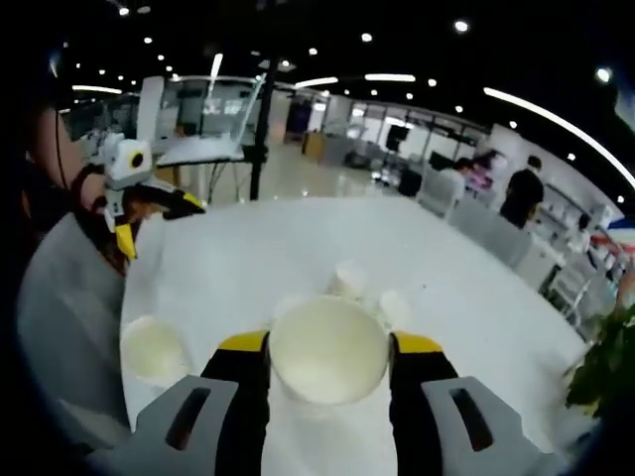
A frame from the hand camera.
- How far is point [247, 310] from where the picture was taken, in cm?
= 29.7
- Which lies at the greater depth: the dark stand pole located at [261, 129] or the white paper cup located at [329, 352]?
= dark stand pole
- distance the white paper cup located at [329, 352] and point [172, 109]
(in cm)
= 701.5
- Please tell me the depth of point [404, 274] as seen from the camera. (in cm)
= 47.7
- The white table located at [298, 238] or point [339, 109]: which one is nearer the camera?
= white table located at [298, 238]
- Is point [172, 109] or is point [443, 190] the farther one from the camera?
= point [172, 109]
